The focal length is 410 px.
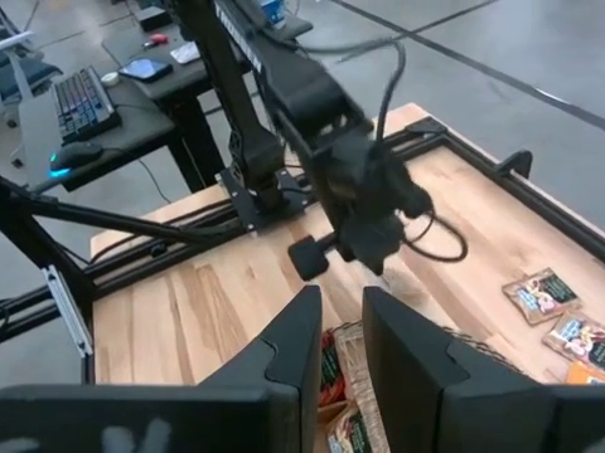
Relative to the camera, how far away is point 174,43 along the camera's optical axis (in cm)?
111.5

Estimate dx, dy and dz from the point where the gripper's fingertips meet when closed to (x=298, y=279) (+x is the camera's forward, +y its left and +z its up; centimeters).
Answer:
(54.1, 1.8, -6.6)

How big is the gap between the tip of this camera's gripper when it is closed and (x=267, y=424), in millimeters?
73

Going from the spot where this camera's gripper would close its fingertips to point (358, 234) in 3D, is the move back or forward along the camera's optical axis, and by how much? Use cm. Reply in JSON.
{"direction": "forward", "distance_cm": 34.9}

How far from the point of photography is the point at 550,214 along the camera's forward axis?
622 mm

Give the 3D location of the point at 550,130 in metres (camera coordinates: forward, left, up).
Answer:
(2.047, -1.248, 0.486)

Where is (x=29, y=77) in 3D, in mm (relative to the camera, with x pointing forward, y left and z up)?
(2653, 1787, 978)

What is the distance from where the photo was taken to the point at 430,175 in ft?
2.48

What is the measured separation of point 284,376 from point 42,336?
2125mm

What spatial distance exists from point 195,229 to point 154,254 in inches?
3.83

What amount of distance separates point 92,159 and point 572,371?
966 mm

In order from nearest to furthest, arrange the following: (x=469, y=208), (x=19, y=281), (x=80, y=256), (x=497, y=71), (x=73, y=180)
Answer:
1. (x=469, y=208)
2. (x=80, y=256)
3. (x=73, y=180)
4. (x=19, y=281)
5. (x=497, y=71)

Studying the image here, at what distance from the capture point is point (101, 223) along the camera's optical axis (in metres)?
0.63

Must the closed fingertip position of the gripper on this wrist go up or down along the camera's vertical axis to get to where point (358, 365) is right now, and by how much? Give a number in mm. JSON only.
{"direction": "down", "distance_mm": 160}

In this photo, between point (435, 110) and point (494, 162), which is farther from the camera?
point (435, 110)

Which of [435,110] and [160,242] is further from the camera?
[435,110]

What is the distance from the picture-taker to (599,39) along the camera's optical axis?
8.304 ft

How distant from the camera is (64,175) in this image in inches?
35.72

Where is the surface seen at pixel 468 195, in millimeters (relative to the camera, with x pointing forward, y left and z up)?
(699, -284, 53)

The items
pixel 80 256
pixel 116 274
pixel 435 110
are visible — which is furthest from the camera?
pixel 435 110

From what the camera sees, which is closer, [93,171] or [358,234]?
[358,234]

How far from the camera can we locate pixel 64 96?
3.820ft

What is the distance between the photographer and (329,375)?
463mm

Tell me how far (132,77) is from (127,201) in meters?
1.38

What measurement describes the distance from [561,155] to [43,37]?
4160 millimetres

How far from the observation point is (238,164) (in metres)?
0.67

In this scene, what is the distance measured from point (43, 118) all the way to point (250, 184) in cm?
78.0
